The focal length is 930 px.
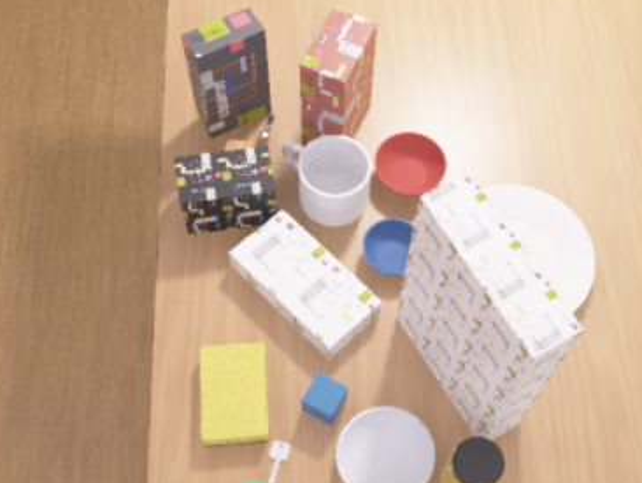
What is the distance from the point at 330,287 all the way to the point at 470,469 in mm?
291

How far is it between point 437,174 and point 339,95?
18.6cm

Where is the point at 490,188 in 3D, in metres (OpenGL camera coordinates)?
(0.224, 0.070, -1.220)

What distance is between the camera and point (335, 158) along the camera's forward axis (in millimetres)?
1237

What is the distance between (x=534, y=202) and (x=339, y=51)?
32.4 cm

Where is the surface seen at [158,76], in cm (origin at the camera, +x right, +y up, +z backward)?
(-36.8, 37.9, -223.6)

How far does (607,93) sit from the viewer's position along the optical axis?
1.321 meters

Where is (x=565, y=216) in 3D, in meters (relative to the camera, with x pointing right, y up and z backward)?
(0.322, 0.033, -1.206)

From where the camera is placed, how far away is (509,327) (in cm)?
83.7

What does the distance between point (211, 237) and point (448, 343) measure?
0.355 metres

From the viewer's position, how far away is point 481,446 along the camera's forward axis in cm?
98.0

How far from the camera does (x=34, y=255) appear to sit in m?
2.023

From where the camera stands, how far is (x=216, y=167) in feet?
3.814

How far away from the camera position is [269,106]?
4.211 feet

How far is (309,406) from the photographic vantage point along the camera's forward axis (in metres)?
1.074

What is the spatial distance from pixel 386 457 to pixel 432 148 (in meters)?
0.420

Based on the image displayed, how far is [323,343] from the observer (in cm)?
110.5
